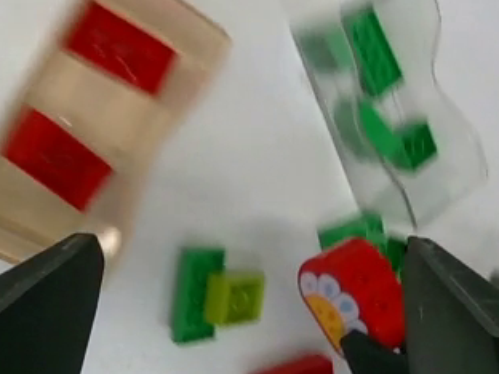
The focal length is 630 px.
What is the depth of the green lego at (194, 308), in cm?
42.0
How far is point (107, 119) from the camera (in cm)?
38.4
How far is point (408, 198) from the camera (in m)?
0.516
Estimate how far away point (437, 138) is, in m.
0.522
